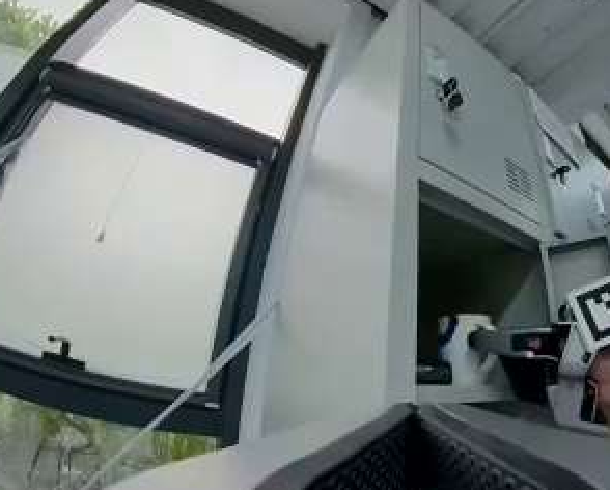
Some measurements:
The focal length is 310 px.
Checking: how far is the spot at <590, 451> from my camera right now?
=> roughly 47 mm
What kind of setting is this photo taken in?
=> Indoors, beside a window
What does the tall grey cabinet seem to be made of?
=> It seems to be made of painted metal.
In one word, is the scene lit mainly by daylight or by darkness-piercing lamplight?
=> Daylight
From where this photo was taken, how far away is the spot at <459, 347>?
=> roughly 344 mm
What's the range from the camera to the spot at <320, 135>?
=> roughly 732 mm
depth check: the spot at <320, 44> vs the spot at <494, 212>, which is farther
=> the spot at <320, 44>
